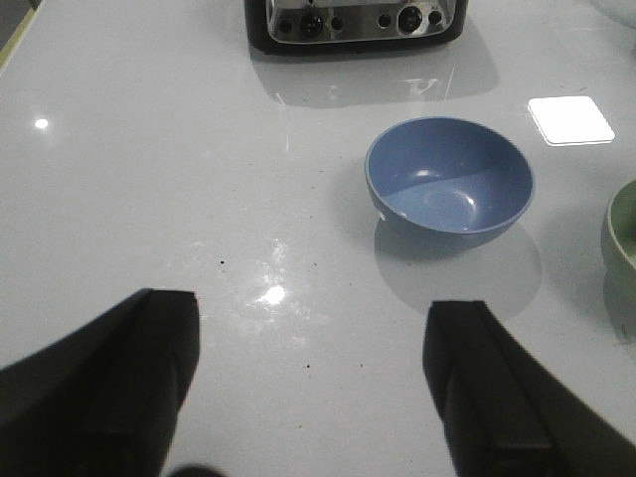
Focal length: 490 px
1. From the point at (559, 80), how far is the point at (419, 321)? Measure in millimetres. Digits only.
366
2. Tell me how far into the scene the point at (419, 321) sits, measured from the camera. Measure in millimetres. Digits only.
370
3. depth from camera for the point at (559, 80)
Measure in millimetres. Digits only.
565
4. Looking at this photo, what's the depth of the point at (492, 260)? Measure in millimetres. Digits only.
405
